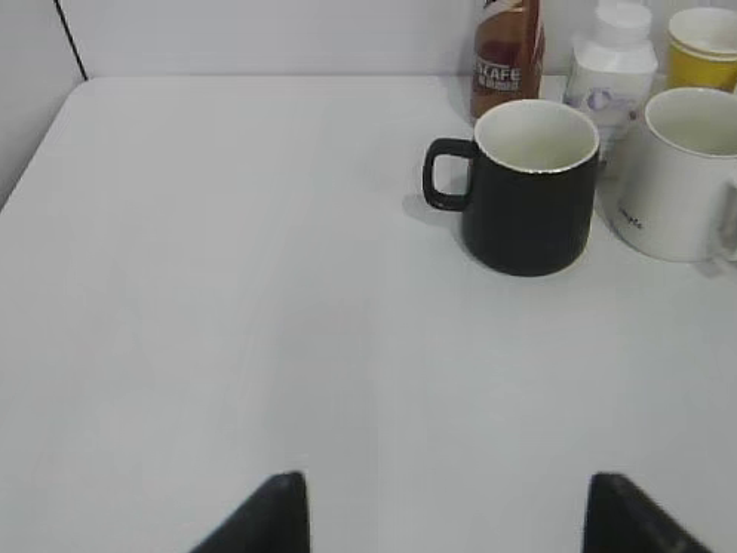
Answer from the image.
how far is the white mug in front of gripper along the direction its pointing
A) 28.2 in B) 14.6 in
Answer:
B
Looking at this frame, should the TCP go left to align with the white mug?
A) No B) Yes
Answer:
A
